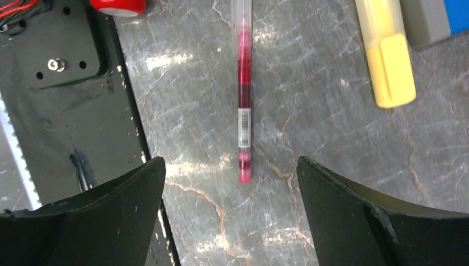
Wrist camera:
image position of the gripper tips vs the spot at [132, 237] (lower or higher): higher
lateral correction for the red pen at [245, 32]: right
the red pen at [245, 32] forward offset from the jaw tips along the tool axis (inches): 3.2
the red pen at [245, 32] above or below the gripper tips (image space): above
